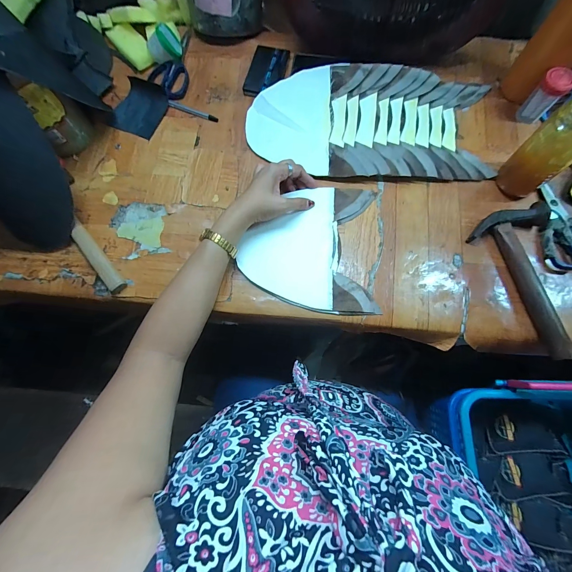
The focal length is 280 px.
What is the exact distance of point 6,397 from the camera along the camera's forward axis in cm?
82.8

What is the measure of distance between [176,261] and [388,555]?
402 mm

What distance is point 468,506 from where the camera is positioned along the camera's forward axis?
21.2 centimetres

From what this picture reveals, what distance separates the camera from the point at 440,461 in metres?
0.249

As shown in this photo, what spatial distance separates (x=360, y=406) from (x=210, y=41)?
733mm

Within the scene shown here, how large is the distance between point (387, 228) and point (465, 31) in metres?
0.378

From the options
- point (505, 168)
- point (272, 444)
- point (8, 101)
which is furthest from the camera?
point (505, 168)

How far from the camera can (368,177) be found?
17.73 inches

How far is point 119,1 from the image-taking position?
56.4cm

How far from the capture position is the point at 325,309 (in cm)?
40.0

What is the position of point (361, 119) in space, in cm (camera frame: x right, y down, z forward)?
(12.9, -28.4, 47.5)

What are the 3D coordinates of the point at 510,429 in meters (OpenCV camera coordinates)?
(0.432, 0.275, 0.535)

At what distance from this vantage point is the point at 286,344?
62.5 centimetres

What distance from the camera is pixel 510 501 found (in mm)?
505

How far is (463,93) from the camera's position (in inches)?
20.07

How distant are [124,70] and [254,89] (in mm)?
265

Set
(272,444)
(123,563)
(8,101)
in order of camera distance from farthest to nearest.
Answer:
(8,101), (272,444), (123,563)

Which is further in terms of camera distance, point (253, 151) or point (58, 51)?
point (58, 51)

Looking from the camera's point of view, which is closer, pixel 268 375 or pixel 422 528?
pixel 422 528

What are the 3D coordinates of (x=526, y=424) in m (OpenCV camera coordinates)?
(0.454, 0.263, 0.526)

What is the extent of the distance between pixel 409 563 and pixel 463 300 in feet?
1.109

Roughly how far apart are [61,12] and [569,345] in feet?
3.311

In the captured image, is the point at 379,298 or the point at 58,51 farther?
the point at 58,51
